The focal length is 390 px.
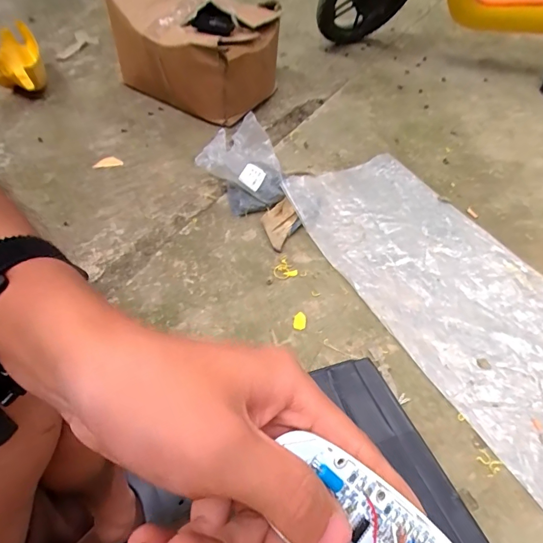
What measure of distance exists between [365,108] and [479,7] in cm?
44.0

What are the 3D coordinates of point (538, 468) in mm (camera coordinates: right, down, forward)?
(398, 294, 586)

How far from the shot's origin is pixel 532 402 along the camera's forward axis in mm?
649

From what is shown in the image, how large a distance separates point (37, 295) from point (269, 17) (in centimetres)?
115.5

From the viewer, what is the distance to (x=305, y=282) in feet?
2.631

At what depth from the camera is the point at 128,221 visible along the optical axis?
0.895 m

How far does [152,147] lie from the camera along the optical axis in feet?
3.440

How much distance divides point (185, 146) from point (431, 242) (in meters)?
0.674

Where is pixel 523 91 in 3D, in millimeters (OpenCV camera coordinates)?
(823, -587, 1282)

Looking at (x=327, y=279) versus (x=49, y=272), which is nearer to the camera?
(x=49, y=272)

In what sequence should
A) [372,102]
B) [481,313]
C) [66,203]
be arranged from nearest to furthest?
1. [481,313]
2. [66,203]
3. [372,102]

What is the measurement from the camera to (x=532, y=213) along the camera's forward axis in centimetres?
92.7

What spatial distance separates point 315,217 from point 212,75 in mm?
448

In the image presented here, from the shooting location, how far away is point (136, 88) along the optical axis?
127.9cm

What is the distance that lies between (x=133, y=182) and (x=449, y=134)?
2.882 feet

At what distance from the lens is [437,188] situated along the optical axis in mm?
972

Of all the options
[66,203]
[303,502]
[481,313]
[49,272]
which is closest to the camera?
[303,502]

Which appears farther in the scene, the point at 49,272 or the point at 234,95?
the point at 234,95

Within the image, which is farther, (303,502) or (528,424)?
(528,424)

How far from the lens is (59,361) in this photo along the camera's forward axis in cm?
14.3

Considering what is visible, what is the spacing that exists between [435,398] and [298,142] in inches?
28.83

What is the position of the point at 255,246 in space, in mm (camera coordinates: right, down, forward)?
(-36, -54, 849)

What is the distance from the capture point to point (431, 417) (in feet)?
2.091
